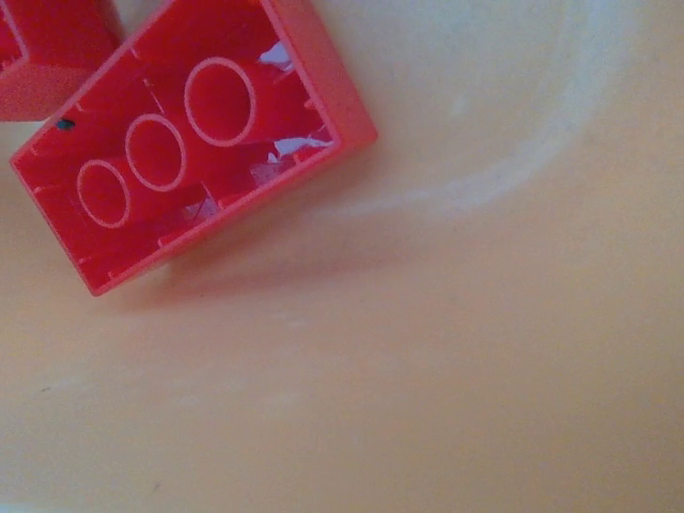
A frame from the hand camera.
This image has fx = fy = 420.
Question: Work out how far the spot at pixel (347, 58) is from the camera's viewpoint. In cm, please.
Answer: 7.9 centimeters

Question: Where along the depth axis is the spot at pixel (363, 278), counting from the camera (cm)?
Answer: 9.3 centimeters

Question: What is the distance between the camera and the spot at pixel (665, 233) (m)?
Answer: 0.071 meters

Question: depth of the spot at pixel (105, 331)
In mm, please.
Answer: 125 millimeters

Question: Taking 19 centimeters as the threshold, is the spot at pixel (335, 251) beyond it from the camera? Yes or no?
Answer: no

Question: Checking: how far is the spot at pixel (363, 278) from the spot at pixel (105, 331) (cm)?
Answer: 8.4 centimeters

